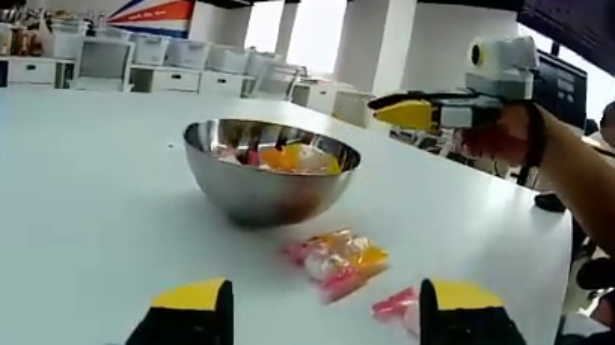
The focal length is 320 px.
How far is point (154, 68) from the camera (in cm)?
209.8
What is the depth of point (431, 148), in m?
2.68
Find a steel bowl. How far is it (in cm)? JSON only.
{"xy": [261, 199], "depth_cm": 27.2}
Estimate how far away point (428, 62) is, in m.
4.96
